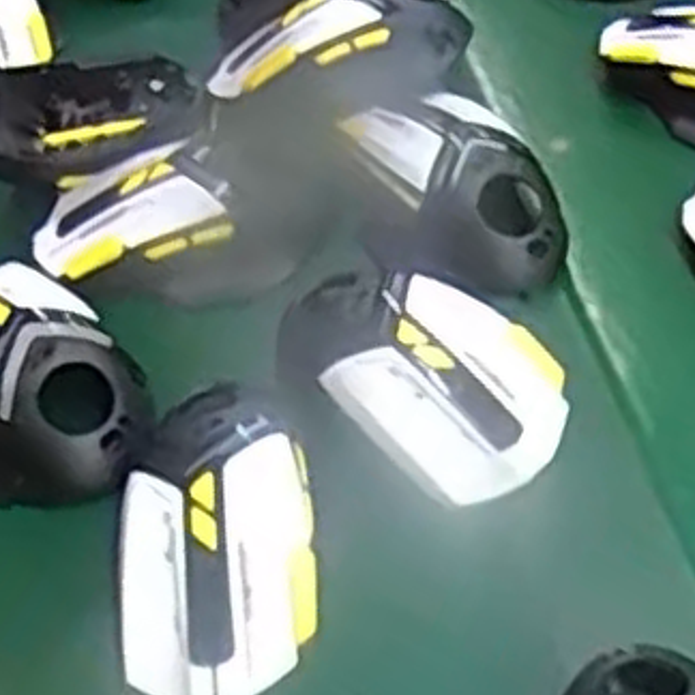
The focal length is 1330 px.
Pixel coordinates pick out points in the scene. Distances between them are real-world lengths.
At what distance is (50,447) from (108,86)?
0.644ft

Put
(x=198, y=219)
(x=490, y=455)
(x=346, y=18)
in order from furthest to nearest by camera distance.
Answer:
(x=346, y=18) > (x=198, y=219) > (x=490, y=455)

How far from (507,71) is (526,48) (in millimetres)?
23

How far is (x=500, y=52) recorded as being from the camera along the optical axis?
0.665 meters

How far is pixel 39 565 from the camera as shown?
0.469 meters

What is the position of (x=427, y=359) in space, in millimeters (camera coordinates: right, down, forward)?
(27, 4, 458)

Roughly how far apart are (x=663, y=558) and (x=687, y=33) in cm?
24.6

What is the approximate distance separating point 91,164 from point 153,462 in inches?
6.51

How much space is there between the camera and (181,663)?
0.419 meters

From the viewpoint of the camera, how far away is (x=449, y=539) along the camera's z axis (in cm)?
47.7

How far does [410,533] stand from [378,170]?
14.7 cm

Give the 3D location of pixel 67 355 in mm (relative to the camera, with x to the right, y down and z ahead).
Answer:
(-100, 2, 484)

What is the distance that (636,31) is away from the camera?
0.597 m

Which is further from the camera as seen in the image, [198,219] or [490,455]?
[198,219]

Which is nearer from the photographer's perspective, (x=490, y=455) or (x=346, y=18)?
(x=490, y=455)

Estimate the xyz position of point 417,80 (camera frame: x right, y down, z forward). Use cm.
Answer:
(3.1, -11.8, 58.0)

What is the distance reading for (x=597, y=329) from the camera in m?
0.519

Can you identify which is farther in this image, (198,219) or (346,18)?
(346,18)

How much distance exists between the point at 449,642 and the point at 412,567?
0.096 feet

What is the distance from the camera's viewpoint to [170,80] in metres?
0.602

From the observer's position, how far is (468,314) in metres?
0.467

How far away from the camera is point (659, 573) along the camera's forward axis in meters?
0.456

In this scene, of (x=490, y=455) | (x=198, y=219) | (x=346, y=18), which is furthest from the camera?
(x=346, y=18)
